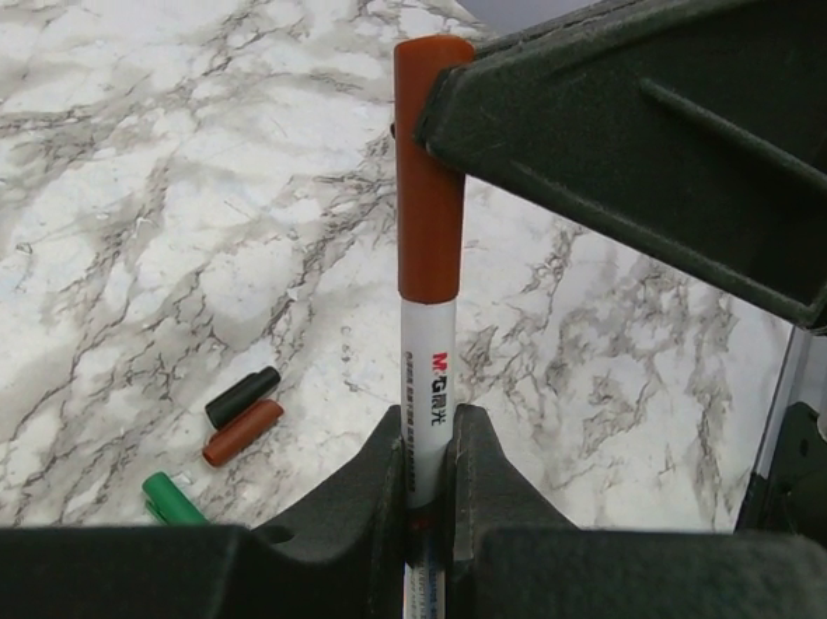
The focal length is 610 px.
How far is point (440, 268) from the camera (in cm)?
10.2
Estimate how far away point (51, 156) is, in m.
0.33
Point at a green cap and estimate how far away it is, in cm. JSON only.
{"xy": [168, 504], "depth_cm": 26.4}
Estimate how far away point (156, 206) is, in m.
0.34
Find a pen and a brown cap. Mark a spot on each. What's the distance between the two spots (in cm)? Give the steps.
Pen: pixel (428, 181), depth ≈ 9.5 cm
Brown cap: pixel (255, 420), depth ≈ 29.7 cm
Difference across the image ≈ 11.6 cm
Depth difference = 29.7 − 9.5 = 20.2 cm
Distance = √(difference across the image² + depth difference²) = √(11.6² + 20.2²) = 23.3 cm
